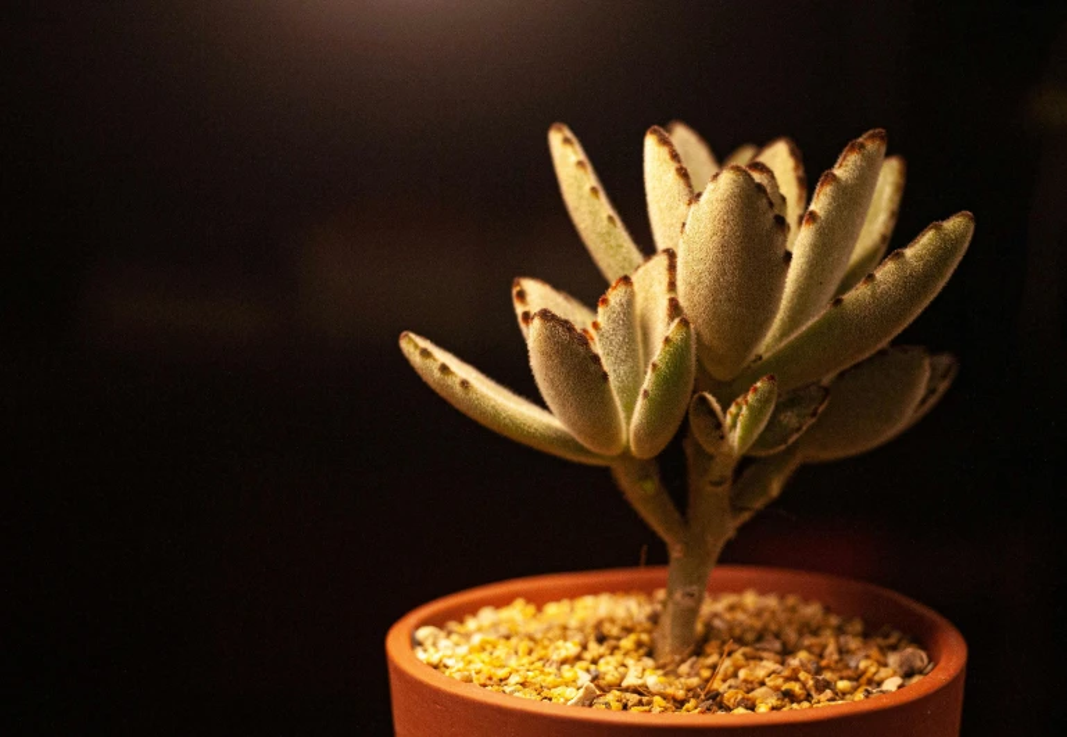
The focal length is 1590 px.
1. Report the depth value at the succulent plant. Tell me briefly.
Around 9.4 inches.
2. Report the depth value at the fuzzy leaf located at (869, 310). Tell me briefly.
Around 9.4 inches.
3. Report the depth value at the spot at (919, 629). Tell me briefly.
Around 10.5 inches.
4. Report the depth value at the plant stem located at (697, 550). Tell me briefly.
Around 10.3 inches.
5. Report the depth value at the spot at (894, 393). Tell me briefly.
Around 10.1 inches.
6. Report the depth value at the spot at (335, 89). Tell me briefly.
Around 12.0 inches.
